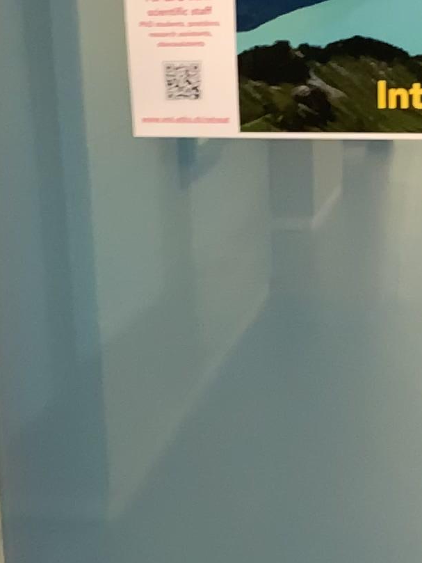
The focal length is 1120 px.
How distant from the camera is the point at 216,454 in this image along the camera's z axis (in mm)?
3615

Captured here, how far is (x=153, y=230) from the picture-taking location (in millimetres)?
3530

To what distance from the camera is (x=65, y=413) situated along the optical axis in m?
3.20

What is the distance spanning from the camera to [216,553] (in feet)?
9.95

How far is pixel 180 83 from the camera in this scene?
1.06 meters

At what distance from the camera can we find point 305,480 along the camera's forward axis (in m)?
3.41

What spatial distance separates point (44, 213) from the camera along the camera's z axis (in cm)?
307

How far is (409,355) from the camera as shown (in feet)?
14.2

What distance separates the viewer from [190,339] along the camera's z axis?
3965mm
